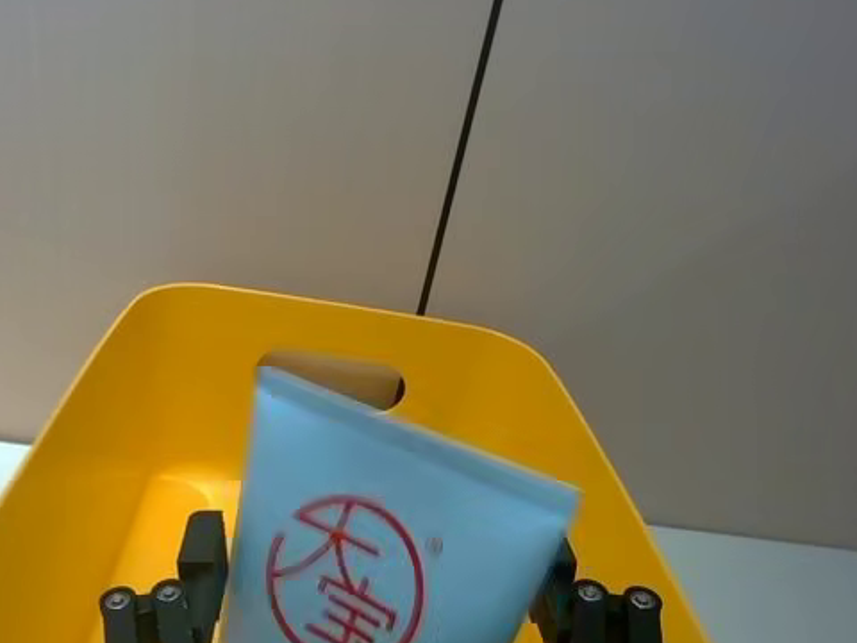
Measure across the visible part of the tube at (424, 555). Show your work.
Physical size ≈ 6.8 cm
Edges: (236, 531), (546, 571)
Apparent size = √((546 - 236)² + (571 - 531)²) = 313 px
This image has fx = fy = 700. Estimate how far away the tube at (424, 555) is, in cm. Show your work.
Depth = focal length · physical size / apparent size = 700 · 6.8 / 313 = 15.2 cm
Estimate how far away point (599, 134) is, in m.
0.322
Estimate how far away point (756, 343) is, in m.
0.378
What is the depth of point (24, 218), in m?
0.339
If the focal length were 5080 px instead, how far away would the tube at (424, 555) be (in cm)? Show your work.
Depth = focal length · physical size / apparent size = 5080 · 6.8 / 313 = 110.4 cm
